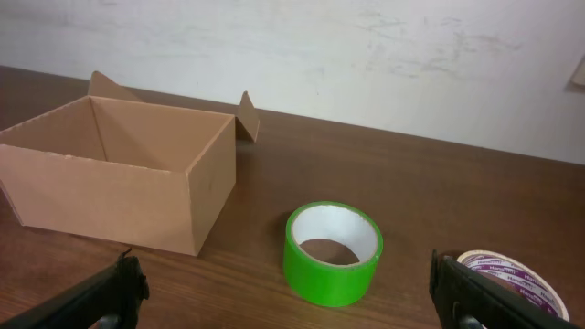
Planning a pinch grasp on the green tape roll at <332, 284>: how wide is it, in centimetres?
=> Just about 8.3 centimetres.
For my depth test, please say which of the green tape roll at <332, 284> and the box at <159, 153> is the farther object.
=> The farther one is the box.
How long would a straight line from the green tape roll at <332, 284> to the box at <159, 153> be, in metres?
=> 0.287 metres
